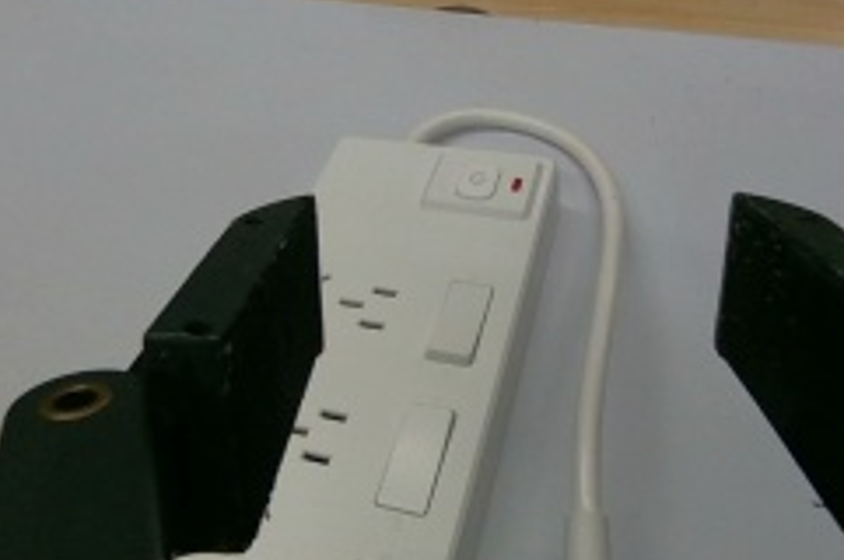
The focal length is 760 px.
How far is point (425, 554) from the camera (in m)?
0.18
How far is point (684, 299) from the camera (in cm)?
25.7
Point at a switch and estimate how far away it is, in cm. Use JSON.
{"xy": [414, 463], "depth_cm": 19.8}
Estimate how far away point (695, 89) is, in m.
0.33
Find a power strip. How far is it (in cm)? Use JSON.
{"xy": [436, 211], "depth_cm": 26.2}
